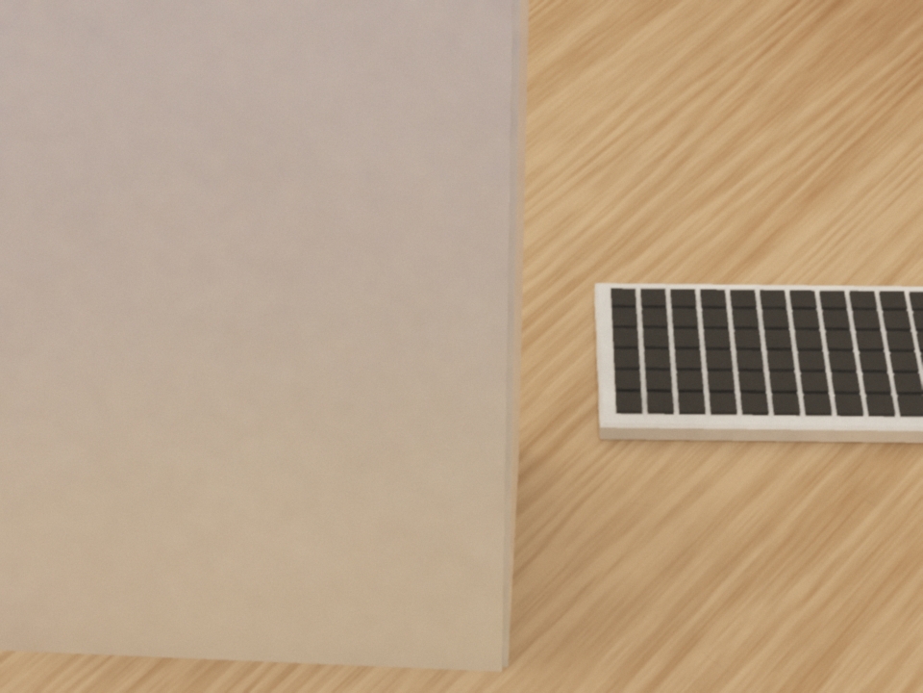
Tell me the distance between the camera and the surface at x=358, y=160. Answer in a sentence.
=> That's 1.016 meters.
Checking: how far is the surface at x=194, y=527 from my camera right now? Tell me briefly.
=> Maybe 1.188 meters.
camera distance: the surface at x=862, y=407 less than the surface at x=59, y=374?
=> No.
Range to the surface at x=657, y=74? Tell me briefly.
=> Around 1.654 meters.
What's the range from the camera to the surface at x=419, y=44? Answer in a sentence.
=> I'd say 0.971 meters.
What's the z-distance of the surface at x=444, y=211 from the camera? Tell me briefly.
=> 1.033 meters, roughly.
